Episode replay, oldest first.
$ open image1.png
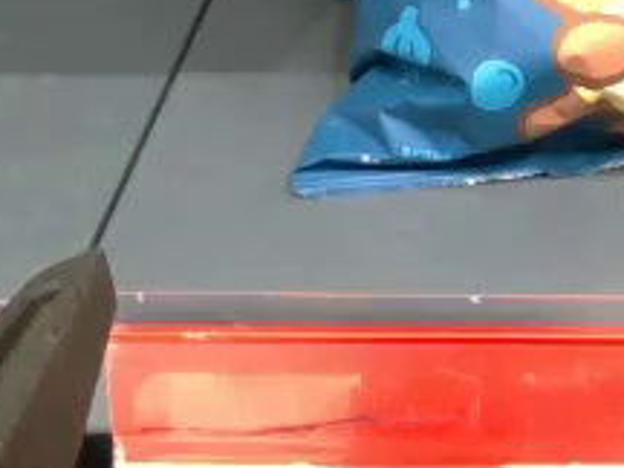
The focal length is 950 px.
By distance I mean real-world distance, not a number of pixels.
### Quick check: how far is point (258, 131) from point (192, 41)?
3.3 inches

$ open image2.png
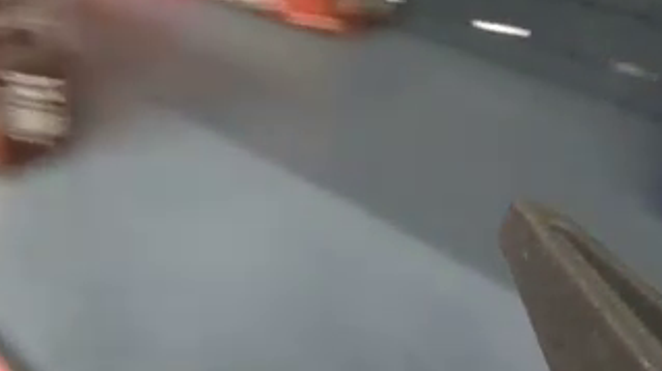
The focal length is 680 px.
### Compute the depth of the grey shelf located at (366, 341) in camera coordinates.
8.8 inches

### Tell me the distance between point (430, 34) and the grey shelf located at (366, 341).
9.3 inches

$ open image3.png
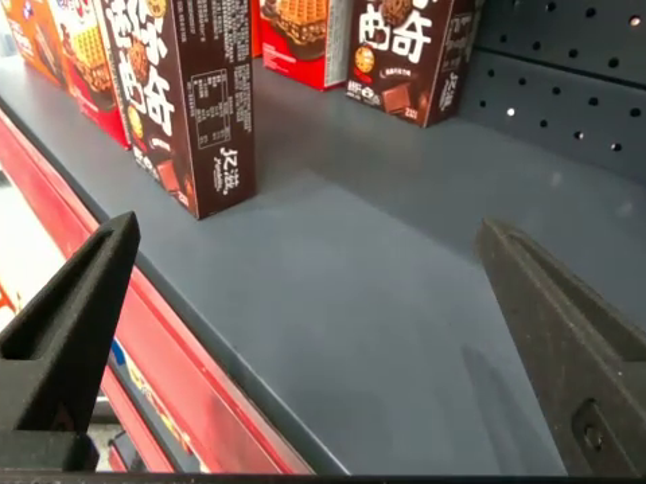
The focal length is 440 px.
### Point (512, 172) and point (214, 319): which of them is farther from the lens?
point (512, 172)

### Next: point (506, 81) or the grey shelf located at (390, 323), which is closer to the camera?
the grey shelf located at (390, 323)

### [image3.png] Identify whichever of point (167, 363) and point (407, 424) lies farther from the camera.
point (167, 363)

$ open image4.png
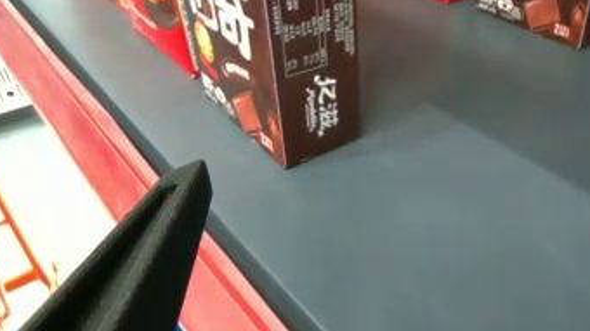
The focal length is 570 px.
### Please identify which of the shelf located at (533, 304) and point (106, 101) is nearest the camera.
the shelf located at (533, 304)

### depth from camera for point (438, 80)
13.0 inches

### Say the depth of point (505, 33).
14.6 inches

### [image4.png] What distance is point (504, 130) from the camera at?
11.1 inches

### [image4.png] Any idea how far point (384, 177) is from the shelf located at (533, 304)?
3.7 inches

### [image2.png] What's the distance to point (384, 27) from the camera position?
16.4 inches

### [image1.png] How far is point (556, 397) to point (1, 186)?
7.2 inches

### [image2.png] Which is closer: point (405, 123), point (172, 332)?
point (172, 332)

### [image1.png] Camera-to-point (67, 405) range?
4.3 inches

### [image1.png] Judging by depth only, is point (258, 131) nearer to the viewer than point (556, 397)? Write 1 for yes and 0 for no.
0

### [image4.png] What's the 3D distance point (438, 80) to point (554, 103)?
2.7 inches

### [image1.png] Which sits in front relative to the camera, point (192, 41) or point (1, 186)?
point (1, 186)

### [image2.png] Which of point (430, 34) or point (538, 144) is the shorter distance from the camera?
point (538, 144)

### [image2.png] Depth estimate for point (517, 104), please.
13.9 inches

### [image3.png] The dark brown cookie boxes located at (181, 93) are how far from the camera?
8.2 inches

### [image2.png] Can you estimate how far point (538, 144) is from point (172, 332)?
7.5 inches

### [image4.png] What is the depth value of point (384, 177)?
10.4 inches

